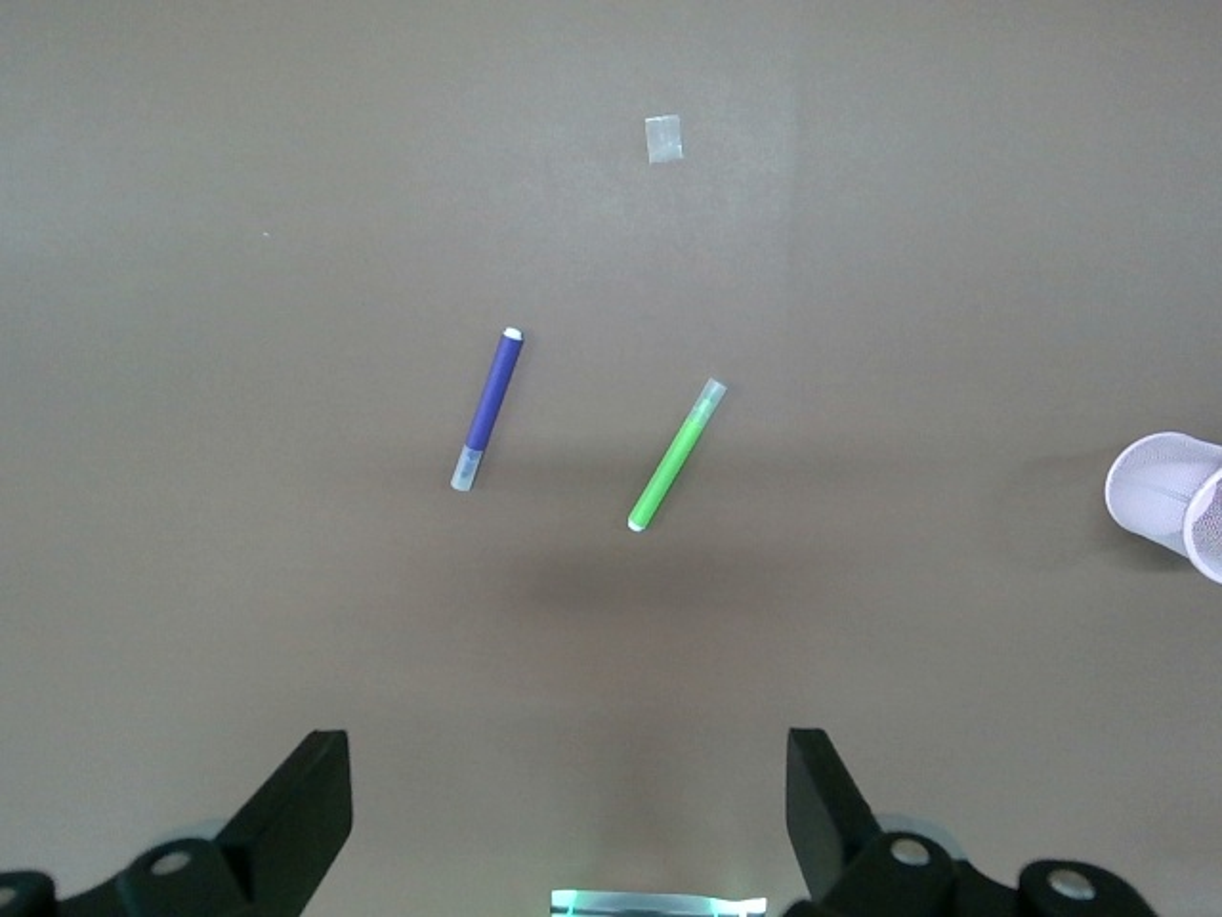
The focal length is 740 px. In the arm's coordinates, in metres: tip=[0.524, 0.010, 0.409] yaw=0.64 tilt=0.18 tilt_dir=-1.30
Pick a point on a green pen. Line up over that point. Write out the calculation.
Green pen: pixel (684, 440)
Going straight down, the gripper lands at: (638, 409)
Error right in the image ~ 0.034 m
Error up in the image ~ -0.021 m
Image right, in the arm's axes = (cos(yaw), sin(yaw)) = (cos(0.64), sin(0.64)) = (0.802, 0.597)
Image up, in the arm's axes = (-sin(yaw), cos(yaw)) = (-0.597, 0.802)
Move = error right * image right + error up * image up = 0.034 * (0.802, 0.597) + (-0.021) * (-0.597, 0.802) = (0.040, 0.003) m
Target = tip + move = (0.524, 0.010) + (0.040, 0.003) = (0.564, 0.013) m
Distance to move = sqrt(0.040**2 + 0.003**2) = 0.040 m
Lined up to begin with (within 0.02 m)? 0.040 >= 0.02, so no
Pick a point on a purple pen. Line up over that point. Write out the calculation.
Purple pen: pixel (510, 339)
Going straight down, the gripper lands at: (638, 409)
Error right in the image ~ -0.094 m
Error up in the image ~ 0.055 m
Image right, in the arm's axes = (cos(yaw), sin(yaw)) = (cos(0.64), sin(0.64)) = (0.802, 0.597)
Image up, in the arm's axes = (-sin(yaw), cos(yaw)) = (-0.597, 0.802)
Move = error right * image right + error up * image up = -0.094 * (0.802, 0.597) + 0.055 * (-0.597, 0.802) = (-0.108, -0.012) m
Target = tip + move = (0.524, 0.010) + (-0.108, -0.012) = (0.416, -0.002) m
Distance to move = sqrt((-0.108)**2 + (-0.012)**2) = 0.109 m
Lined up to begin with (within 0.02 m)? 0.109 >= 0.02, so no
